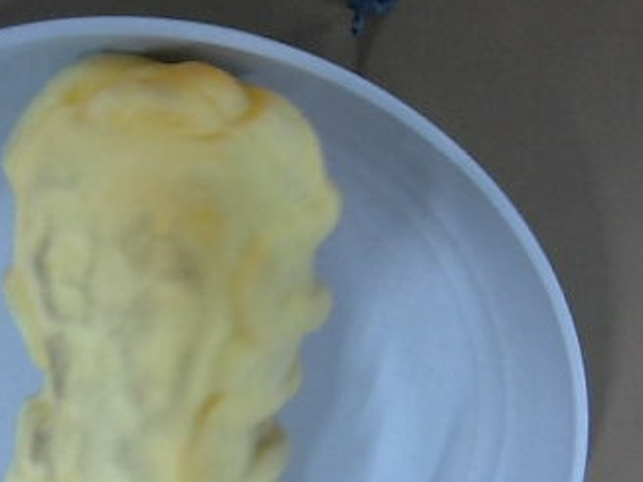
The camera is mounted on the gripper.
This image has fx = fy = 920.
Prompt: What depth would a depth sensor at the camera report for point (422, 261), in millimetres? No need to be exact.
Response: 209

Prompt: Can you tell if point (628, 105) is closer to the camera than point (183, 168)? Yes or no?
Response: no

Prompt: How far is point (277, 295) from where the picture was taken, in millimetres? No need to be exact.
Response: 185

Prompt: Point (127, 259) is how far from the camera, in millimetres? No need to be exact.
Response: 173

